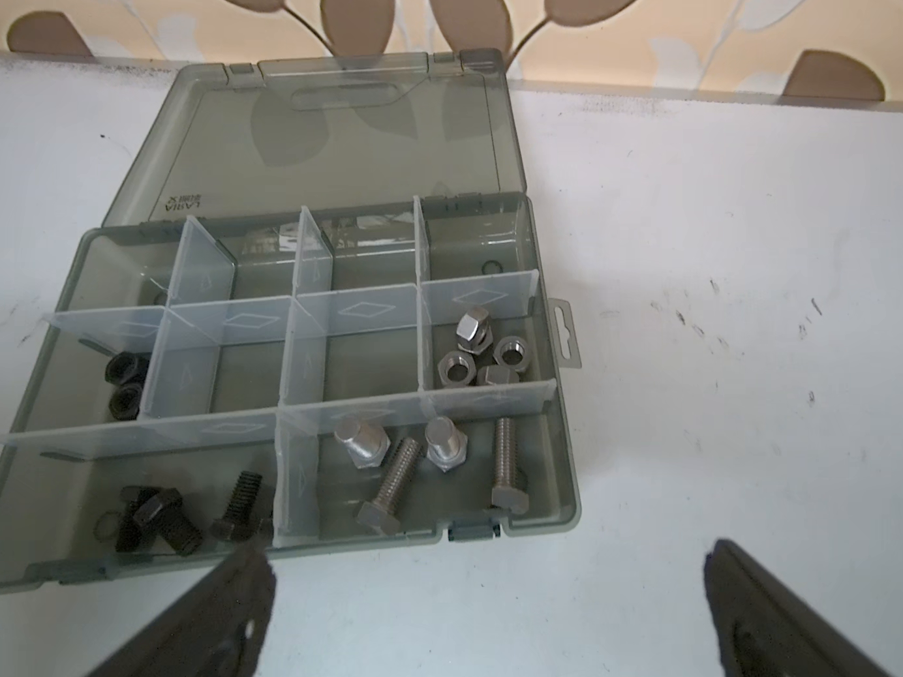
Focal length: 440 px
> what in-plane offset gets the end effector aligned with the lid in the wrist cam view
(in cm)
13.5 cm left, 5.4 cm up
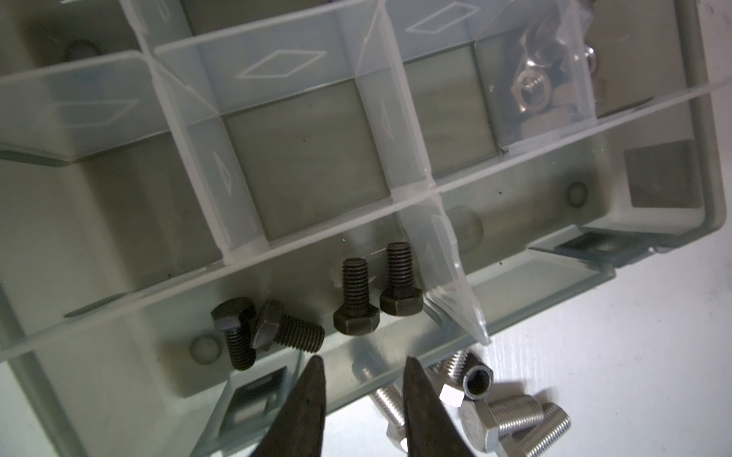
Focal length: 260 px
> what in-plane offset gets the end effector aligned with the black screw at column 232, row 315 in the wrist cam view
(in cm)
6.2 cm left, 0.0 cm up
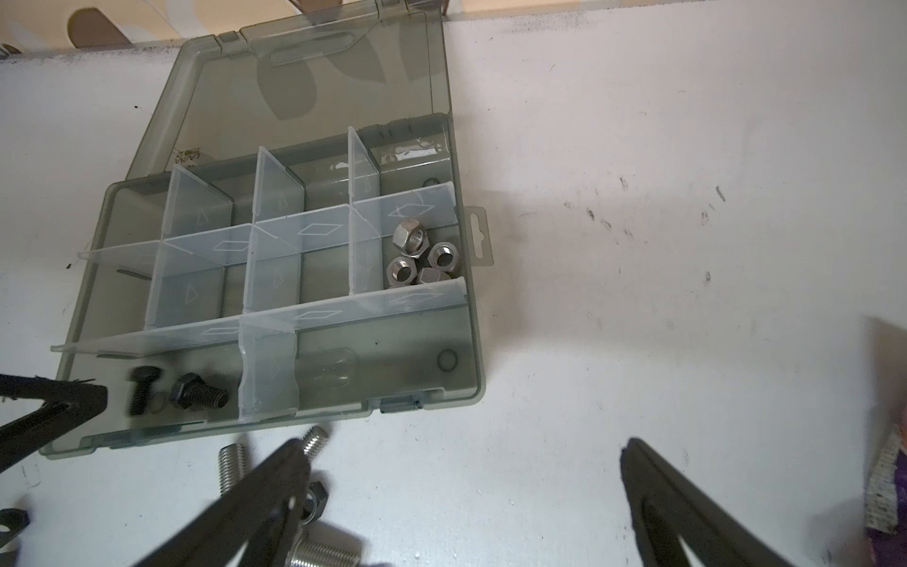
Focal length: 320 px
> what in-plane offset gets the end effector aligned with the case lid at column 275, row 83 in the wrist cam view
(in cm)
21.2 cm left, 11.4 cm up
